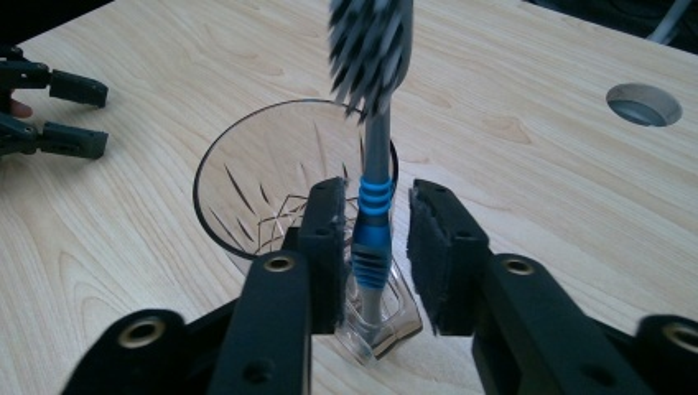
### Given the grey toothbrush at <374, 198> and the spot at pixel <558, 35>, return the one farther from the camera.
The spot at pixel <558, 35>.

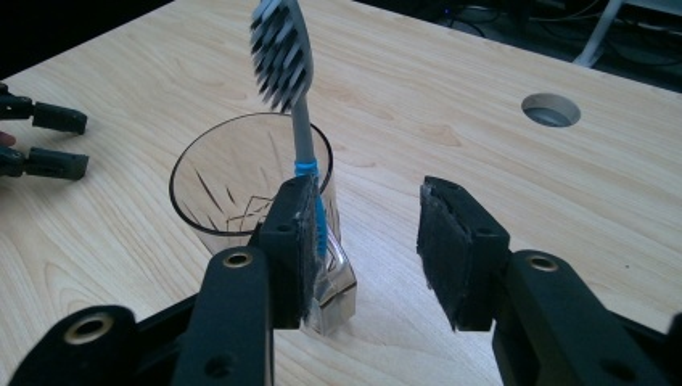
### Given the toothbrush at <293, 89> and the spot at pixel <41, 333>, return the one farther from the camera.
The spot at pixel <41, 333>.

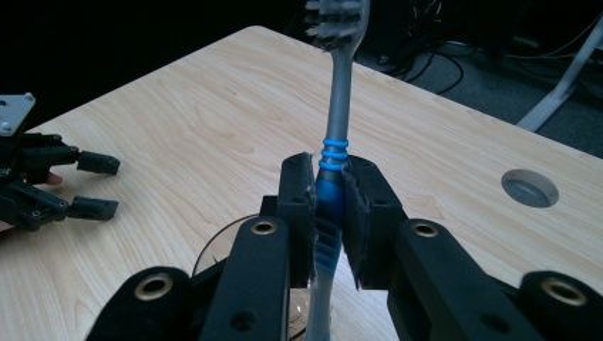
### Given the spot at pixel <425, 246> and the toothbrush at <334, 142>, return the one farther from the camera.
The toothbrush at <334, 142>.

